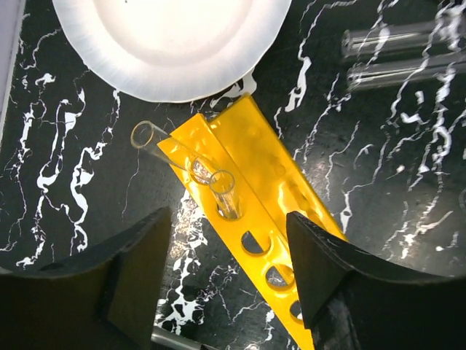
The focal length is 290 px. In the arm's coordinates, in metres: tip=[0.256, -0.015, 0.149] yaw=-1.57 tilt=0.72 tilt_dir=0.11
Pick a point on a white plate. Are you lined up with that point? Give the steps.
White plate: at (175, 44)
Going straight down, the gripper lands at: (237, 195)
Error right in the image ≈ -0.066 m
Error up in the image ≈ 0.125 m
Image right, in the arm's axes = (cos(yaw), sin(yaw)) = (cos(-1.57), sin(-1.57)) = (0.001, -1.000)
Image up, in the arm's axes = (-sin(yaw), cos(yaw)) = (1.000, 0.001)
Move = error right * image right + error up * image up = -0.066 * (0.001, -1.000) + 0.125 * (1.000, 0.001) = (0.125, 0.066) m
New position = tip + move = (0.256, -0.015) + (0.125, 0.066) = (0.381, 0.051) m
Distance to move = sqrt(0.125^2 + 0.066^2) = 0.141 m
Lined up (within 0.02 m)? 0.141 >= 0.02, so no
